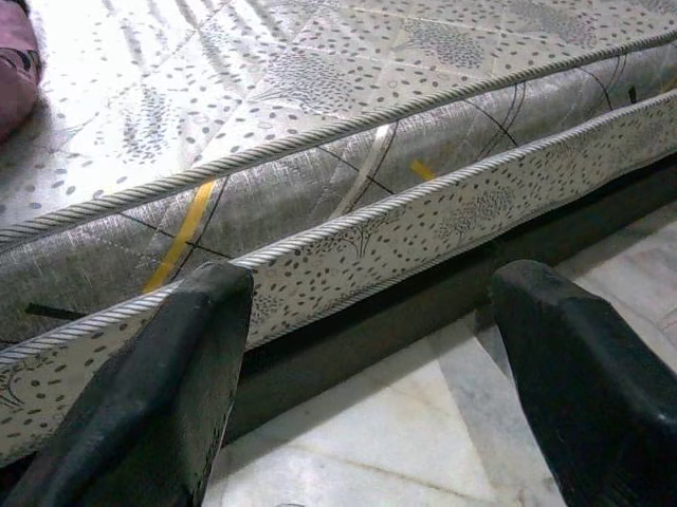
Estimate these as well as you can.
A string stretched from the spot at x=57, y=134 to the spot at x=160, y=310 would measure 30.7 cm.
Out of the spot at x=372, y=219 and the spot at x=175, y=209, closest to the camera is the spot at x=175, y=209.
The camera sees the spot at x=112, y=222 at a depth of 26.7 cm.
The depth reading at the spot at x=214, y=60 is 38.7 cm.
